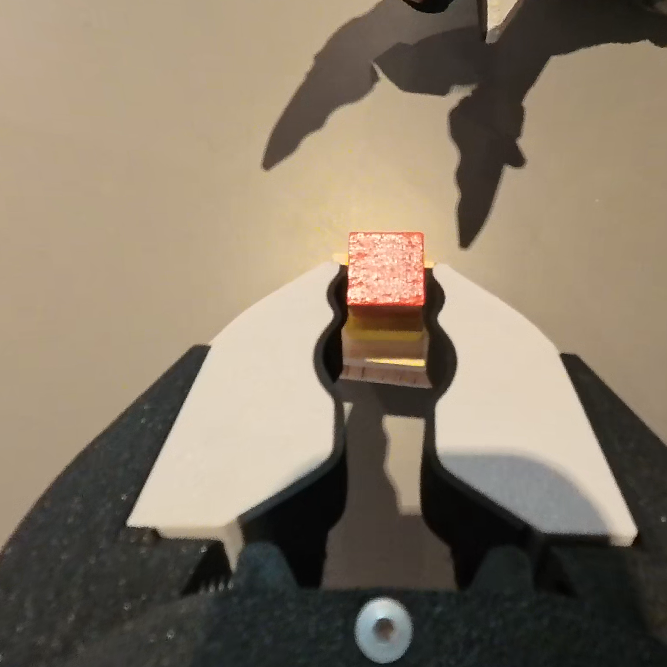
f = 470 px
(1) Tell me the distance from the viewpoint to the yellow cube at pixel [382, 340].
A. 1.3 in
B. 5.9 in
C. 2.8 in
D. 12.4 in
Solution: B
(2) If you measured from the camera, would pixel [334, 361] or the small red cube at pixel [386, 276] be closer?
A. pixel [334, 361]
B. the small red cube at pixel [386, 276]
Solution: A
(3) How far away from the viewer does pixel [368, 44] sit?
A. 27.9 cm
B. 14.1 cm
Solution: A
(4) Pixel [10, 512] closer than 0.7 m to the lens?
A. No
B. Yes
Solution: B
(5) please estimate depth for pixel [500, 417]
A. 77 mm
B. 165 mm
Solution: A
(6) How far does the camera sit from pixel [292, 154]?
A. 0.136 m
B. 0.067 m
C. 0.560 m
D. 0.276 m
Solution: D
